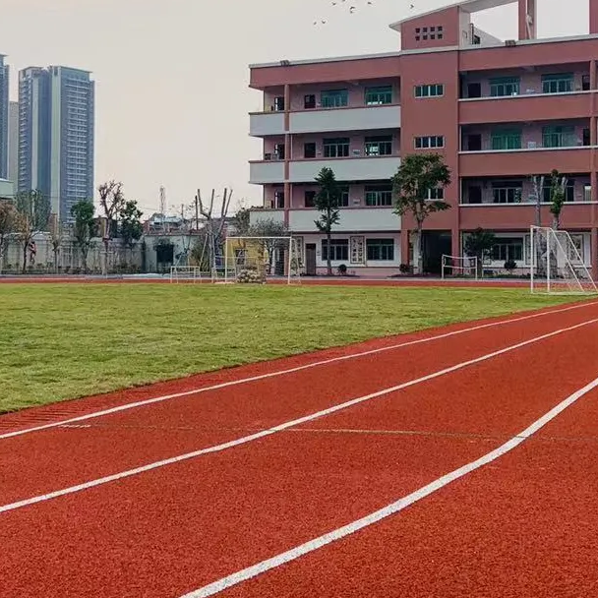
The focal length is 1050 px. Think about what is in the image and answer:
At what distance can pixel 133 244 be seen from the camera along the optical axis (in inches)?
2959

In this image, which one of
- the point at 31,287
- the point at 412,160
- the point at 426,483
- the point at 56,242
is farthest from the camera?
the point at 56,242

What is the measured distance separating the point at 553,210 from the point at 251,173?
22712mm

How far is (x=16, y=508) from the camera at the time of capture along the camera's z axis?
6491mm

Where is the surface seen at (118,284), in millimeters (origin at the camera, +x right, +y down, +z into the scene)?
(-7953, -648, 46346)

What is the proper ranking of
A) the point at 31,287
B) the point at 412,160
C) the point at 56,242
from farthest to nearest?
the point at 56,242 > the point at 412,160 > the point at 31,287

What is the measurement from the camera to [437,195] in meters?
60.3

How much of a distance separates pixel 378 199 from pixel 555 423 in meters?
58.8

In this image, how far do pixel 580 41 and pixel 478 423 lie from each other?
180 feet

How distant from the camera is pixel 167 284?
46.1 m

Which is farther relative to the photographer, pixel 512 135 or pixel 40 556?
pixel 512 135

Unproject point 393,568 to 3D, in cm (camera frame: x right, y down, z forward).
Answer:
(46, 129, 524)

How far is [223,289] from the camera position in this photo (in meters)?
40.0

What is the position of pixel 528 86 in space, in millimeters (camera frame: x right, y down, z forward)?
(13825, -12834, 63095)

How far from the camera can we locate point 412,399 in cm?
1106

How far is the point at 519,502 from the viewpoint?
658 cm

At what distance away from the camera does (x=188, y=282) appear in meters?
49.1

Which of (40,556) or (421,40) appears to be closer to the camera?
(40,556)

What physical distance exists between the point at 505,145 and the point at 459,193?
3.97 m

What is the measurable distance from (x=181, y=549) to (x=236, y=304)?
23.3 metres

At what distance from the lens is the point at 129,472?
749cm

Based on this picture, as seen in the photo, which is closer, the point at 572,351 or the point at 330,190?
the point at 572,351

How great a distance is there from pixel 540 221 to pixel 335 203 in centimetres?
1315
